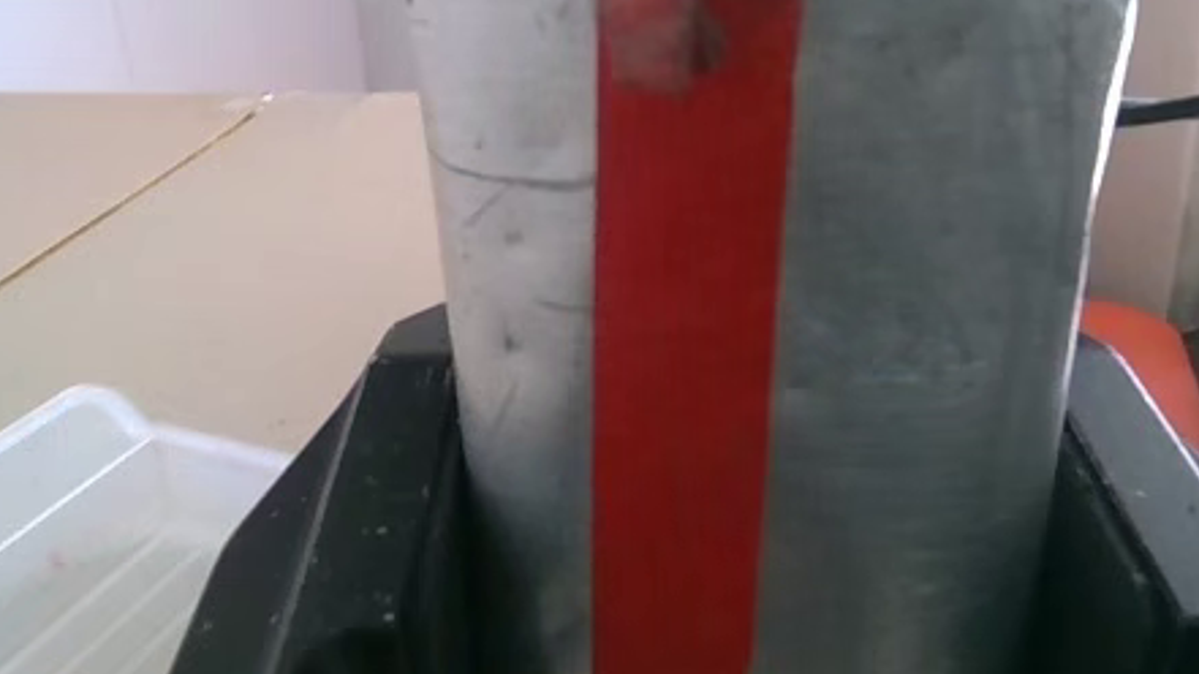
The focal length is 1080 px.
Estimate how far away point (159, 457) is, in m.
0.273
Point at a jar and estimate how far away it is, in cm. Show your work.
Location: (694, 425)
Endpoints: (450, 313), (1081, 285)
Size in the image = √((1081 - 450)² + (313 - 285)²) = 632 px
Actual size ≈ 3.7 cm
Distance from the camera = focal length · actual size / size in the image = 1080 · 3.7 / 632 = 6.3 cm
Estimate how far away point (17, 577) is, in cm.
23.9
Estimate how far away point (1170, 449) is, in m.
0.068
